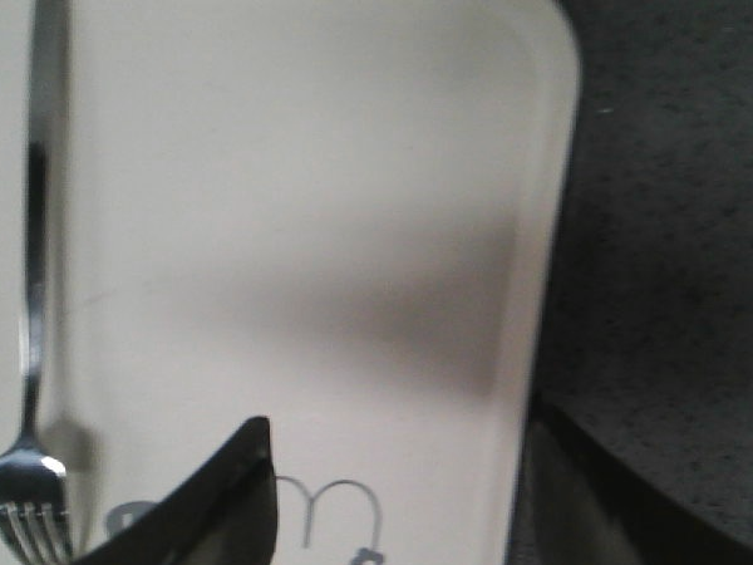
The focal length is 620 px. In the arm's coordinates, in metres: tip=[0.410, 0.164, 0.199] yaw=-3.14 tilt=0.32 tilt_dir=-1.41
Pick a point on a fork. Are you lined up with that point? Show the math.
Fork: pixel (29, 496)
Where the gripper would land: (415, 375)
Gap right in the image ≈ -0.118 m
Gap up in the image ≈ -0.033 m
Image right, in the arm's axes = (cos(yaw), sin(yaw)) = (cos(-3.14), sin(-3.14)) = (-1.000, -0.002)
Image up, in the arm's axes = (-sin(yaw), cos(yaw)) = (0.002, -1.000)
Move = gap right · image right + gap up · image up = -0.118 · (-1.000, -0.002) + (-0.033) · (0.002, -1.000) = (0.118, 0.033) m
Goal = tip + move = (0.410, 0.164) + (0.118, 0.033) = (0.528, 0.197) m
Distance to move = √(0.118² + 0.033²) = 0.123 m
Lined up (within 0.02 m)? 0.123 ≥ 0.02, so no
